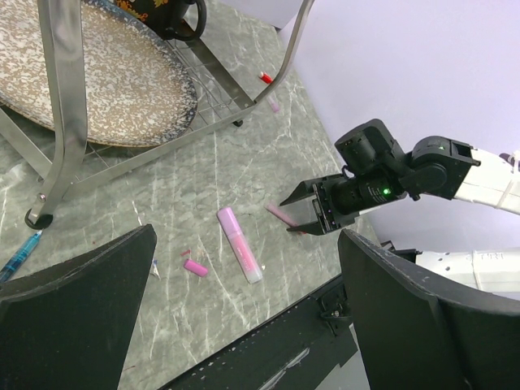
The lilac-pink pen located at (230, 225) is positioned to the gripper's left.
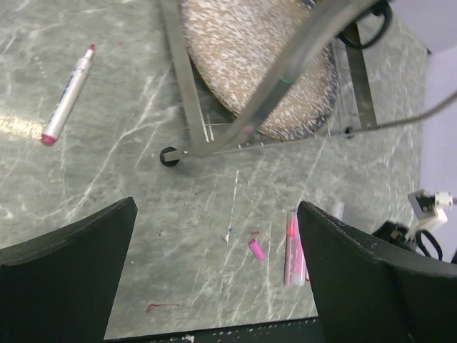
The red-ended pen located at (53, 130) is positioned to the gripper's left.
